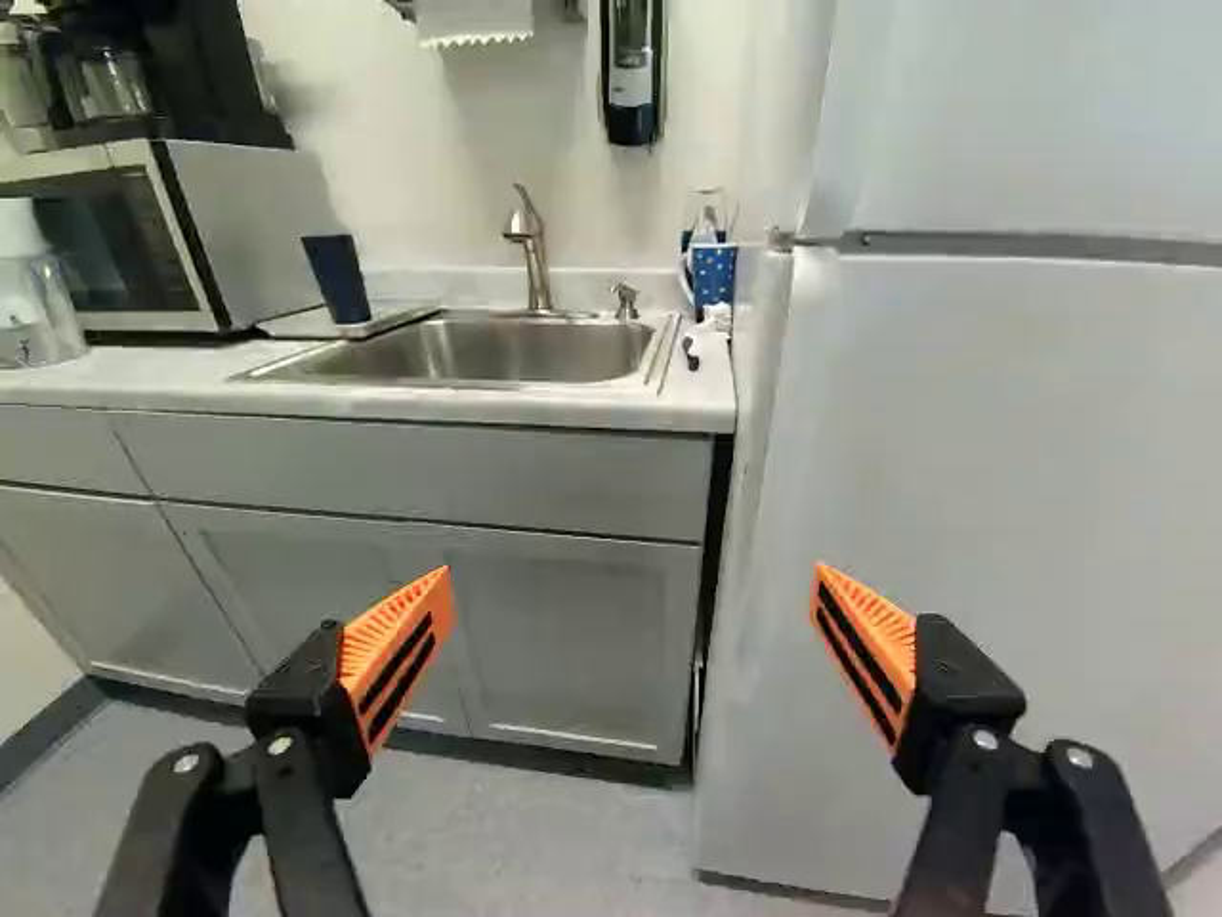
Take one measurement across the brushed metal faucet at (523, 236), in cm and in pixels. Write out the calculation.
Actual span ≈ 26.4 cm
Endpoints: (517, 183), (533, 310)
Apparent span = √((533 - 517)² + (310 - 183)²) = 128 px
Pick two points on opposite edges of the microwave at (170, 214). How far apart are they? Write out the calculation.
Actual span ≈ 30.4 cm
Endpoints: (170, 140), (170, 331)
Apparent span = 331 - 140 = 191 px
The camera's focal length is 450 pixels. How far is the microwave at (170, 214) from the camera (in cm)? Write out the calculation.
Distance = focal length × actual span / apparent span = 450 × 30.4 / 191 = 71.6 cm
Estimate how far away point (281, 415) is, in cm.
61.5
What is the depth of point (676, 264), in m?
1.013
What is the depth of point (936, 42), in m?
0.257
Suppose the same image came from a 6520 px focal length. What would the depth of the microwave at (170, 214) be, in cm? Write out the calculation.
Distance = focal length × actual span / apparent span = 6520 × 30.4 / 191 = 1037.7 cm
